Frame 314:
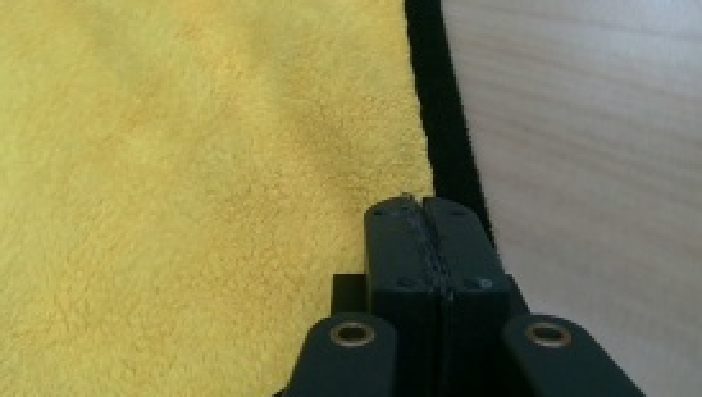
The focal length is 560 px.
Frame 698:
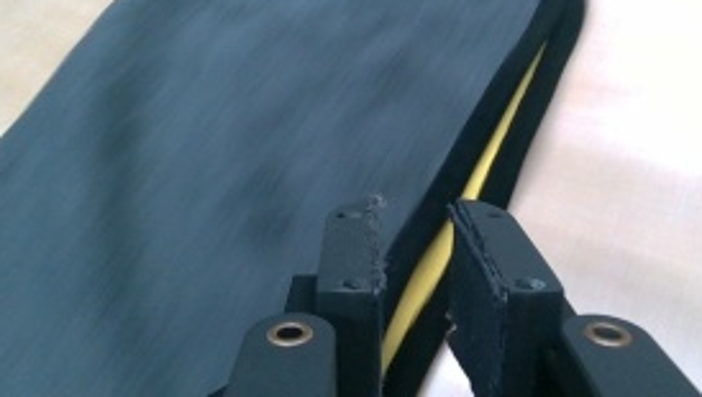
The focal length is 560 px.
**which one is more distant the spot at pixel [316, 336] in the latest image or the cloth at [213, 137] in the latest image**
cloth at [213, 137] in the latest image

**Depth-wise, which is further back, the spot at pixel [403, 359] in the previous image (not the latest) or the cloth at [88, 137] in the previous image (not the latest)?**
cloth at [88, 137] in the previous image (not the latest)

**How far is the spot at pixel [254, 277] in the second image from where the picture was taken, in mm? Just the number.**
176

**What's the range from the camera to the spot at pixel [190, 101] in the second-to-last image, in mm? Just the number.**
133

